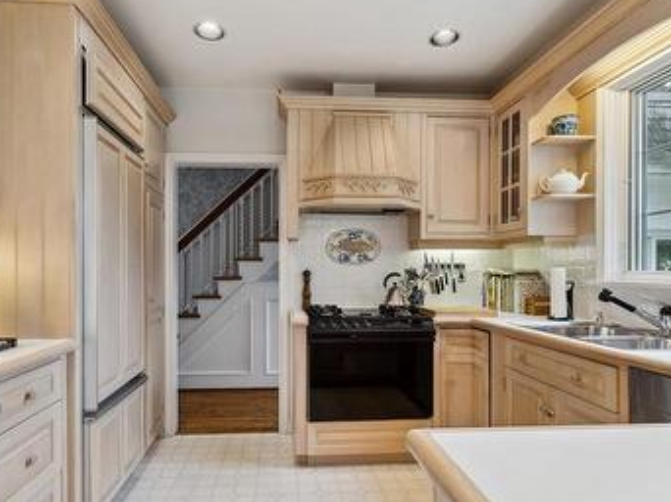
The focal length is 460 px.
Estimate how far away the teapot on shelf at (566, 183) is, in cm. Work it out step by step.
Edge pixels: (538, 180), (586, 184)
Real size ≈ 27.8 cm
Apparent size = √((586 − 538)² + (184 − 180)²) = 48 px
Distance = focal length × real size ÷ apparent size = 460 × 27.8 ÷ 48 = 266.4 cm
